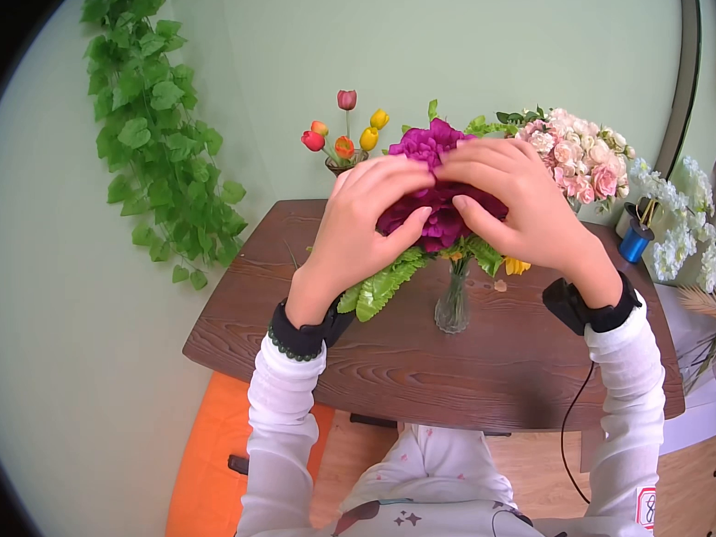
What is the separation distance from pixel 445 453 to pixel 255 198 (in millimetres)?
949

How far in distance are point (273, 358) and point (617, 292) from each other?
1.089 ft

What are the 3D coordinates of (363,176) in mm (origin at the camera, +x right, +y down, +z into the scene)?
(3, -77, 227)

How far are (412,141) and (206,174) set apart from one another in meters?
0.64

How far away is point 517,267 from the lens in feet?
0.89

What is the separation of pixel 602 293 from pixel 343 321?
10.28 inches

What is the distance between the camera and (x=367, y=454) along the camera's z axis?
1.02 m

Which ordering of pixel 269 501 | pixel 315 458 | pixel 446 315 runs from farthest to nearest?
pixel 315 458 → pixel 446 315 → pixel 269 501

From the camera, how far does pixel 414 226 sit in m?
0.23

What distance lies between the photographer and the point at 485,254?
0.747 feet

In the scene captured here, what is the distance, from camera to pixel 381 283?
10.47 inches

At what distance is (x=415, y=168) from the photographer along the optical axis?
0.23 meters

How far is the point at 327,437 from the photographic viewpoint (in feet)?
3.43

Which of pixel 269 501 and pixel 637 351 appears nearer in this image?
pixel 637 351

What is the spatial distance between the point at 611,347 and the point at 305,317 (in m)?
0.29

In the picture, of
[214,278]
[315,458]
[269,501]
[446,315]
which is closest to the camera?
[269,501]

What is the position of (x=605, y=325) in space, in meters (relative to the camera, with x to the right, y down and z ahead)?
(0.213, 0.047, 0.171)

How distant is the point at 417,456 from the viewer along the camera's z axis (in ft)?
1.71

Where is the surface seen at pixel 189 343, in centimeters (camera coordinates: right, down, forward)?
(-42.3, 17.7, 59.5)

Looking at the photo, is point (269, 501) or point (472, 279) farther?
point (472, 279)

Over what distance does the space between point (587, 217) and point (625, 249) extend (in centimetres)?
15.5

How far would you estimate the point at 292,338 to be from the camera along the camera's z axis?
0.26 m
